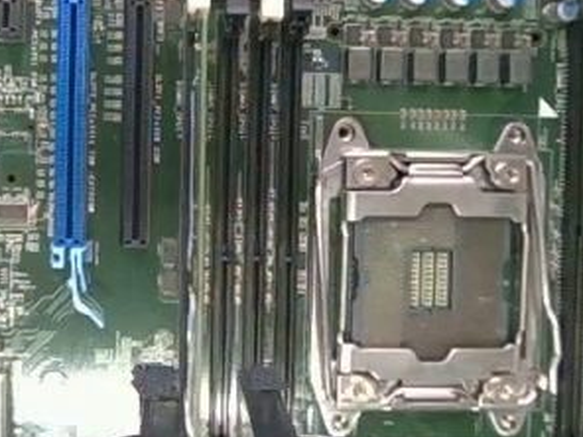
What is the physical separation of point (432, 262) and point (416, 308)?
16mm

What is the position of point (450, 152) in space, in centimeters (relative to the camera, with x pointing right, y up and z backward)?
(5.0, 2.2, -25.9)

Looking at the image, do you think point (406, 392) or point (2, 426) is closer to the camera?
point (2, 426)

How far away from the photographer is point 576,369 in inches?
10.75

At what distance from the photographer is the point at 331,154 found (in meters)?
0.25

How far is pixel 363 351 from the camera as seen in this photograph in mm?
258

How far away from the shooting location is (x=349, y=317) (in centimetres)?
25.8

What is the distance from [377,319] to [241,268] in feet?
0.15

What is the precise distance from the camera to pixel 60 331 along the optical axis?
9.67 inches

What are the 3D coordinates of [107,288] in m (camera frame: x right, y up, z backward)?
(-0.059, -0.023, -0.247)

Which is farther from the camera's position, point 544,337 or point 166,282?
point 544,337

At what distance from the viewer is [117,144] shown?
9.55 inches

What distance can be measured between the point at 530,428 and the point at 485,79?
0.12m

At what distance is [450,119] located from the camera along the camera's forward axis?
26.1cm

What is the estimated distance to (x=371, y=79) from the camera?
0.26 metres

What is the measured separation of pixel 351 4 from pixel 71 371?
0.15 meters

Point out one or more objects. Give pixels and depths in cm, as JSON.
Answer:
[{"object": "ram", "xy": [203, 221], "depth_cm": 24.9}, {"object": "CPU socket", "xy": [428, 258], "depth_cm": 26.2}]
